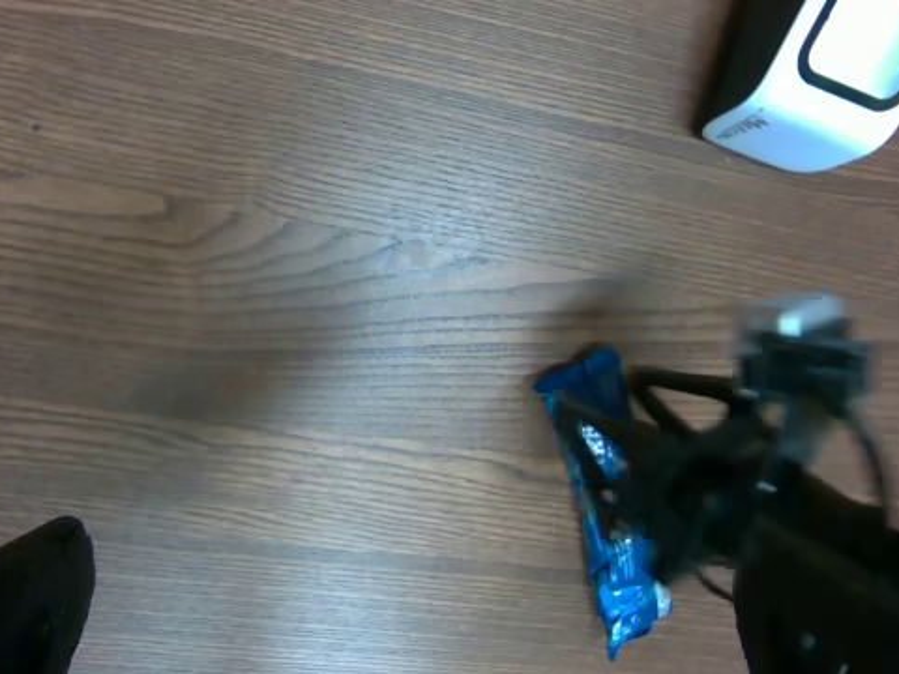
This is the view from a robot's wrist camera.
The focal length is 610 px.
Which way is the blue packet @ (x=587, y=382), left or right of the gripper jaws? Right!
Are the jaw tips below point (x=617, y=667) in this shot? No.
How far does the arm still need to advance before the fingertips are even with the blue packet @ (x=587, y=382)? 25.6 centimetres forward.
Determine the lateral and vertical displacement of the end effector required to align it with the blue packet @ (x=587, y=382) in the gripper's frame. 11.2 centimetres right / 11.8 centimetres down.
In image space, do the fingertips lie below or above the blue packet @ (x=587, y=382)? Below.
